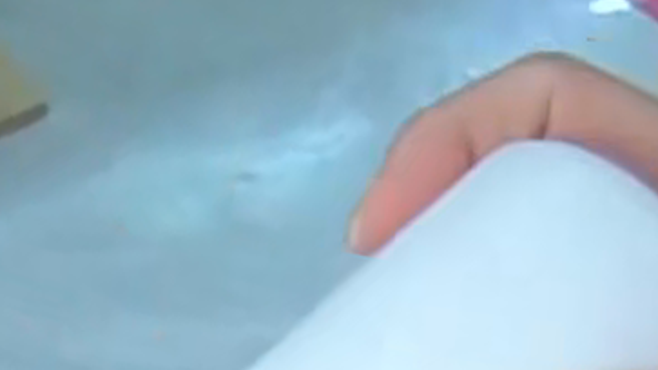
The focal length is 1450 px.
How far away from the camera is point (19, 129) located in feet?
1.781

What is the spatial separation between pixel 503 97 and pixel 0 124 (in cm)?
32.5

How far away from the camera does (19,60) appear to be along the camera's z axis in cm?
56.8

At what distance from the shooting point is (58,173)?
52.8 centimetres

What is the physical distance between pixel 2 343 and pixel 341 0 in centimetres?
22.2

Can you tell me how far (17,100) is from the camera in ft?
1.807

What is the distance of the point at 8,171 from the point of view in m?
0.524

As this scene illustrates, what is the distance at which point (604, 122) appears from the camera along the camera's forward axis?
0.256 metres

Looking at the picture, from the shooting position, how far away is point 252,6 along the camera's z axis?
1.966ft

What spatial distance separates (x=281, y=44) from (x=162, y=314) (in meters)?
0.151

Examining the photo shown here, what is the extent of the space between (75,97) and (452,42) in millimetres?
158

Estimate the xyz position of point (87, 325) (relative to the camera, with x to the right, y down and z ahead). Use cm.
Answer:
(-7.9, 4.6, 47.4)

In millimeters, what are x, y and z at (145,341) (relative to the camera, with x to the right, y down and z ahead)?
(-60, 51, 470)

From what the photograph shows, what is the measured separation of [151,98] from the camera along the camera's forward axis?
55.9 centimetres

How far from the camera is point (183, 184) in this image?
531 mm

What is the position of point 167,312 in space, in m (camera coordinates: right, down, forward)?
(-0.054, 0.043, 0.482)

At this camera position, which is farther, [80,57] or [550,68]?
[80,57]

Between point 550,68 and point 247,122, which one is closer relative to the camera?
point 550,68

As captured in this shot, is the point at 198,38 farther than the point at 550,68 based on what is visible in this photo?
Yes

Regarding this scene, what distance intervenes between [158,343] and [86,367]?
0.083 feet

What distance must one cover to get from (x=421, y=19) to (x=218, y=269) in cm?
16.6
